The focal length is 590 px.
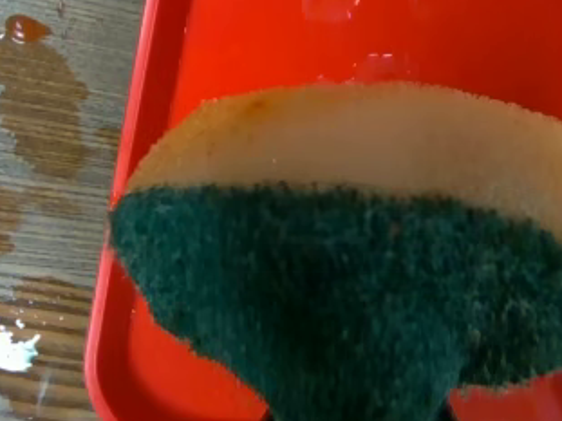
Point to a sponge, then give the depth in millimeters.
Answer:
(364, 255), 65 millimeters

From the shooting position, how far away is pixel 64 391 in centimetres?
23.9

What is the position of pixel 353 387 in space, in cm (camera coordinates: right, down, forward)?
(0.9, 2.1, 6.9)

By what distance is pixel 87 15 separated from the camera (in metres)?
0.200

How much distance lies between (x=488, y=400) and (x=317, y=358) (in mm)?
222

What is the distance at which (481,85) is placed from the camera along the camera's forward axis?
218 millimetres

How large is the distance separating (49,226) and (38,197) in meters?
0.011

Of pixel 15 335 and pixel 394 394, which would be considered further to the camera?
pixel 15 335

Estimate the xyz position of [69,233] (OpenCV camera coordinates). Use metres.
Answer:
(-0.073, 0.008, 0.221)

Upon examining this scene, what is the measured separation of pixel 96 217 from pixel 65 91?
0.045 m

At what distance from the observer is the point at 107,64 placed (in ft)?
0.674

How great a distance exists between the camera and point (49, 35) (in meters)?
0.201

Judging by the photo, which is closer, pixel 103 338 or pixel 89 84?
pixel 89 84

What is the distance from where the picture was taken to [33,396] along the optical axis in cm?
23.8

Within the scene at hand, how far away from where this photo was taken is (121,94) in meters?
0.209

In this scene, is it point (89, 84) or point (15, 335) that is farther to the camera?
point (15, 335)

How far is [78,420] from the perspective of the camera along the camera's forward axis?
9.56 inches

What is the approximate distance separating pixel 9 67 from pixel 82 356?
0.353ft
